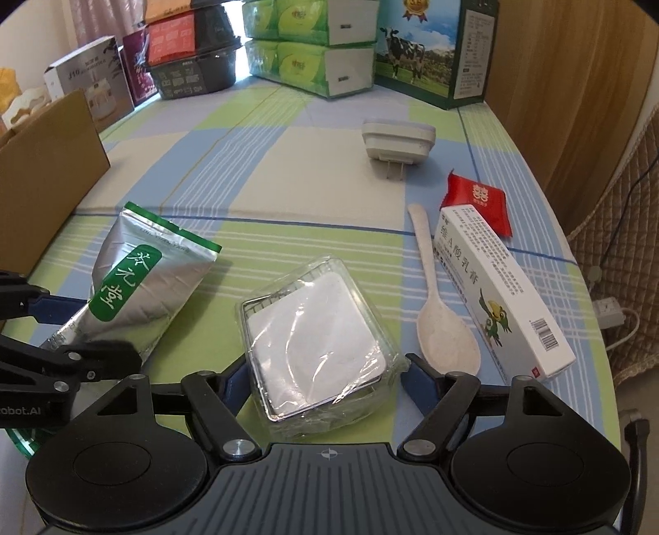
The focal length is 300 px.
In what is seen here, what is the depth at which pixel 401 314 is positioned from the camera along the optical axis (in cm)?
18.6

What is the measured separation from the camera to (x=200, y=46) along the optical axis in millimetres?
374

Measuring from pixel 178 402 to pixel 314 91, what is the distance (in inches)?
17.87

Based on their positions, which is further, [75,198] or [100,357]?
[75,198]

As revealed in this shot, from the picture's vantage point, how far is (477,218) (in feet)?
0.603

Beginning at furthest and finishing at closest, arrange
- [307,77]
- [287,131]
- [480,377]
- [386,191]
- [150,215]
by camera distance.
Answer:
[307,77] → [287,131] → [386,191] → [150,215] → [480,377]

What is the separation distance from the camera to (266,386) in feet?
0.386

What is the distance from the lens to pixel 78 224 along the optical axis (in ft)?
0.847

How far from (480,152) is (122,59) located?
65.1 centimetres

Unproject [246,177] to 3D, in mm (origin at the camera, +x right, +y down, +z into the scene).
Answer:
(-78, -104, 278)

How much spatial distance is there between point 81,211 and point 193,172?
0.154 m

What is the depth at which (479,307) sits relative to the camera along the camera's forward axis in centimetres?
17.0

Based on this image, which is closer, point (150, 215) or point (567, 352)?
point (567, 352)

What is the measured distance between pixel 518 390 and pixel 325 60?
0.431 metres

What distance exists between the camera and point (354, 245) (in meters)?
0.221

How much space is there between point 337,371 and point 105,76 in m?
0.642

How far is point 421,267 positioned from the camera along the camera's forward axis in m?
0.208

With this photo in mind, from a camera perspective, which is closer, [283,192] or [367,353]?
[367,353]

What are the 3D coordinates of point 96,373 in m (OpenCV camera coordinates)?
(-0.116, 0.044, 0.118)

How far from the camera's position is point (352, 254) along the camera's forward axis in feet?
0.709

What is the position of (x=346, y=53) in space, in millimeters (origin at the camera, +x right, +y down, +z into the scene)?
(25, -326, 345)

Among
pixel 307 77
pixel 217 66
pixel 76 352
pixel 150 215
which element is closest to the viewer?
pixel 76 352

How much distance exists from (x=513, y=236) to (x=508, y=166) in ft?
0.413
